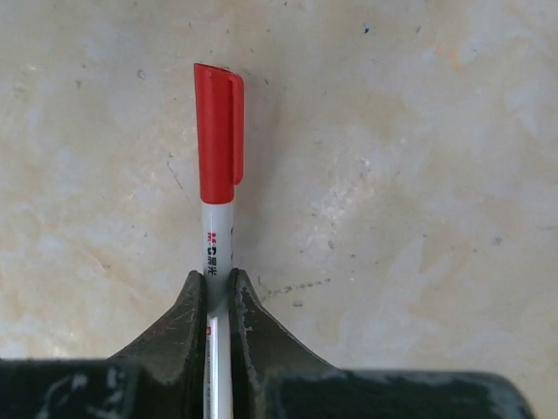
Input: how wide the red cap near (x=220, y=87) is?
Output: 0.5 in.
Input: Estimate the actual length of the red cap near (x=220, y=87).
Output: 1.5 in.
